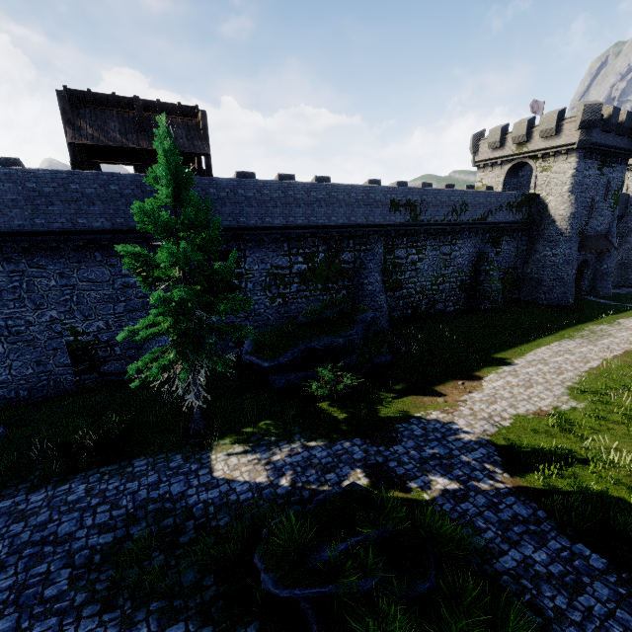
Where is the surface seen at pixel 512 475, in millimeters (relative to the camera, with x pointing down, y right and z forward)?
(5086, 6252, 10078)

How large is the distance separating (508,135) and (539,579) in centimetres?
3722

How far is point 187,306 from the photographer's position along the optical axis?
410 inches

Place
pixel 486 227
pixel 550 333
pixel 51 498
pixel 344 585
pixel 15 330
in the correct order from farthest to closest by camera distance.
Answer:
pixel 486 227 → pixel 550 333 → pixel 15 330 → pixel 51 498 → pixel 344 585

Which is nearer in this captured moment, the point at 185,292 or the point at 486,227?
the point at 185,292

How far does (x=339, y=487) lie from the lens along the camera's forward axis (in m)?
9.55

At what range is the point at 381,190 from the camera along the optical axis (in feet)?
71.6

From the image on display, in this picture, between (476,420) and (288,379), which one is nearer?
(476,420)

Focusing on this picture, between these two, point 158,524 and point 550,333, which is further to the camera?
point 550,333

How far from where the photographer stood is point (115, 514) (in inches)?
352

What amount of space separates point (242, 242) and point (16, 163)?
1183 cm

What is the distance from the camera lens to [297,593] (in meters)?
5.69

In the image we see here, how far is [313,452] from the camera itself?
11.0 meters

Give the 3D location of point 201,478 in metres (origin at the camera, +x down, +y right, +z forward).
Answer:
(5.17, -3.63, 10.06)

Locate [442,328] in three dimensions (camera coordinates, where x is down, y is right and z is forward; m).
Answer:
(0.94, 9.66, 24.05)

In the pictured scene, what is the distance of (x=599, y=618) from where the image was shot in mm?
6094

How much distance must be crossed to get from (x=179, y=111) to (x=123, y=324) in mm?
11856

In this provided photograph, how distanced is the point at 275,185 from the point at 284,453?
14.4 meters

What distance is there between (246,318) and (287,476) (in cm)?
1167

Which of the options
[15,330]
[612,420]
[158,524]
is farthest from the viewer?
[15,330]

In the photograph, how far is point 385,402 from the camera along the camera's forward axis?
46.9 feet

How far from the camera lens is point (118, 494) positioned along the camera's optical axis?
955 centimetres

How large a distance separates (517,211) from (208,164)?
27516 mm
